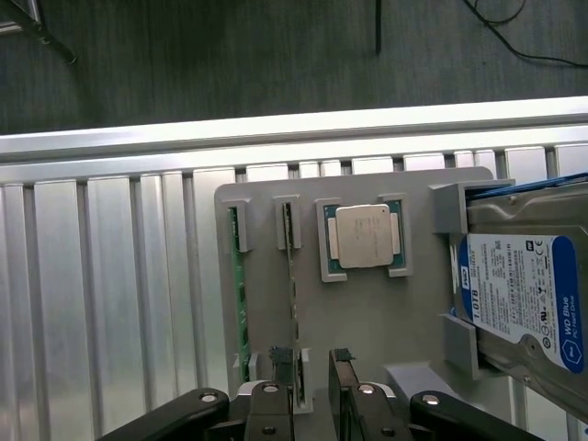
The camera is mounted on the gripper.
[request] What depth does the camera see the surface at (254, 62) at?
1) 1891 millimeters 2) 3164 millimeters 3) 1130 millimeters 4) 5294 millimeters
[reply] 3
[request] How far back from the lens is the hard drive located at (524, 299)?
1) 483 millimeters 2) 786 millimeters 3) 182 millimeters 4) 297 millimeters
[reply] 3
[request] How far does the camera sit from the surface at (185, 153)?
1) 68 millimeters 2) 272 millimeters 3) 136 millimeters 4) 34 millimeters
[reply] 2
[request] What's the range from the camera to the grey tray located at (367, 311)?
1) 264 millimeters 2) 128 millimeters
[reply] 1
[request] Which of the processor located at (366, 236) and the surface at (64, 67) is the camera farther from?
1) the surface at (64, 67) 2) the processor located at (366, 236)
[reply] 1
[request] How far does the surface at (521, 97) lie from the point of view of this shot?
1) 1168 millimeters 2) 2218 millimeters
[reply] 1
